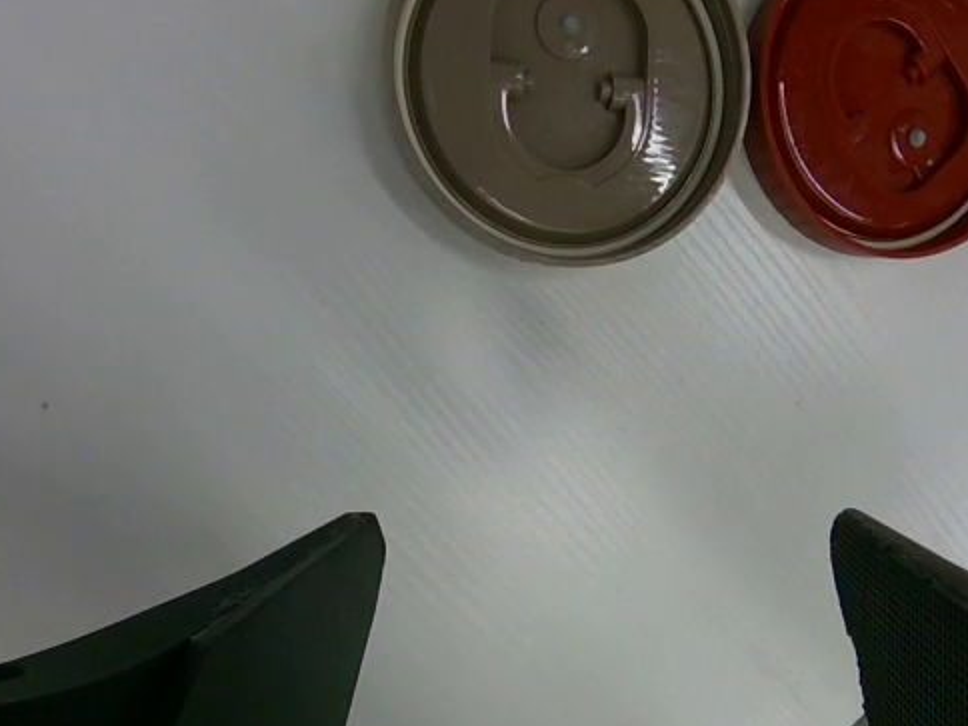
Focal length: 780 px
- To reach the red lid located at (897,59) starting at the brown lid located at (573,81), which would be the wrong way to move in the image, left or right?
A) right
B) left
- B) left
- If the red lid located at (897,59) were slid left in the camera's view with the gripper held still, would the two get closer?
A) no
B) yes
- B) yes
